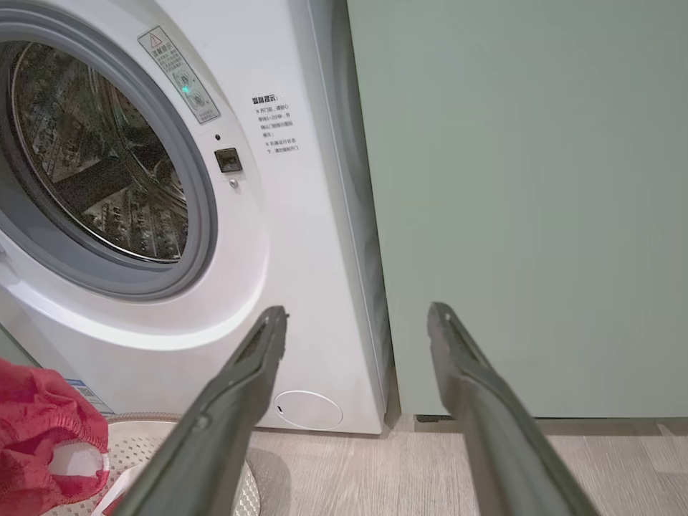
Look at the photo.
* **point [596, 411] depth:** 46.5 centimetres
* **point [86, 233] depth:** 54.5 centimetres
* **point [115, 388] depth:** 62.3 centimetres
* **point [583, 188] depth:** 29.7 centimetres
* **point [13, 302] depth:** 52.8 centimetres
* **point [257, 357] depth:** 8.3 centimetres
